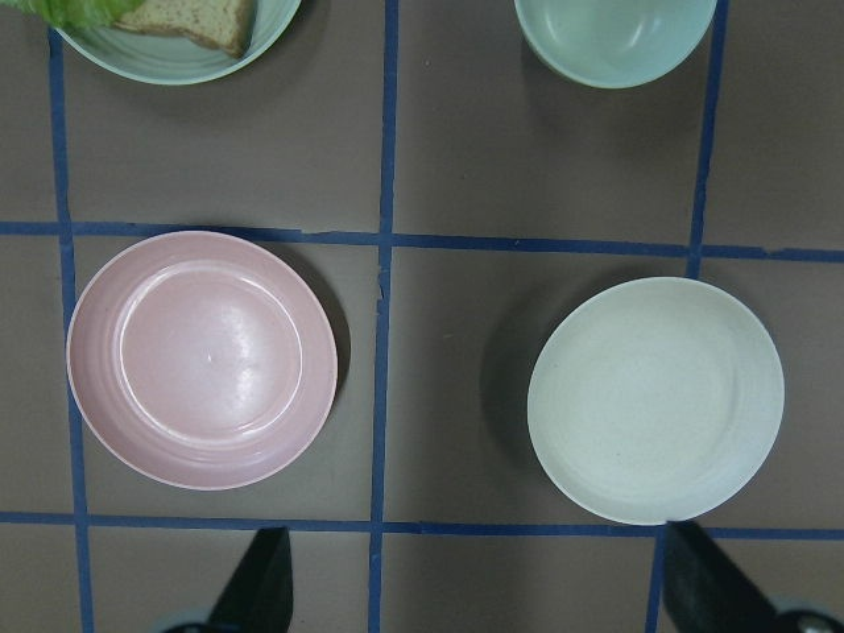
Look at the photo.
Prompt: Tell me how much farther the gripper must advance to line up with the pink plate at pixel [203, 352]. In cm, please.
Response: Roughly 32.3 cm

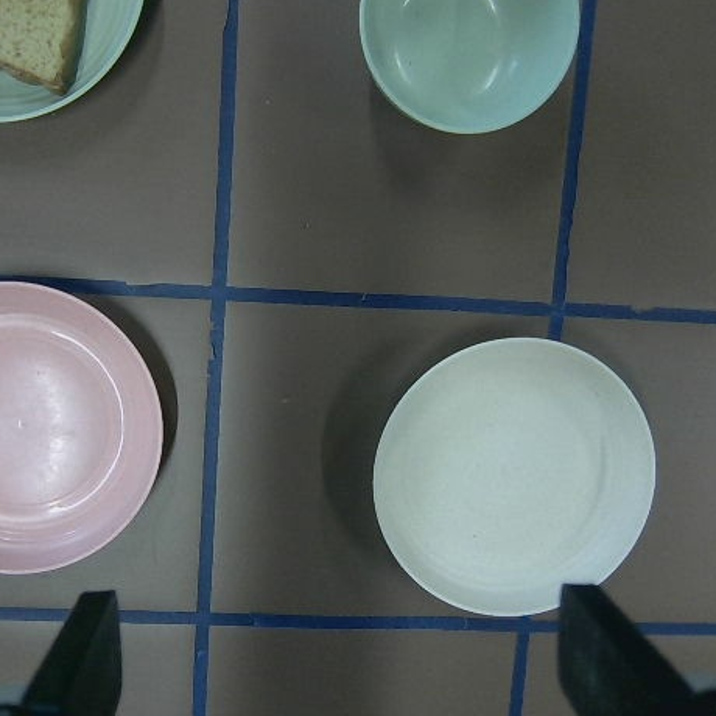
Prompt: Tell me how much farther the gripper must advance to line up with the pink plate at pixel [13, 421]. In cm, please.
Response: Roughly 34.5 cm

